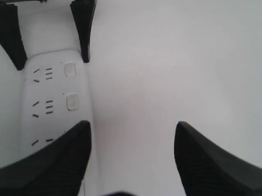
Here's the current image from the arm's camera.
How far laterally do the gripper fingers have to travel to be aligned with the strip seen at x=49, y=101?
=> Left: 8.8 cm
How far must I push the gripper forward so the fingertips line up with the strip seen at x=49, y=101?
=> 10.2 cm
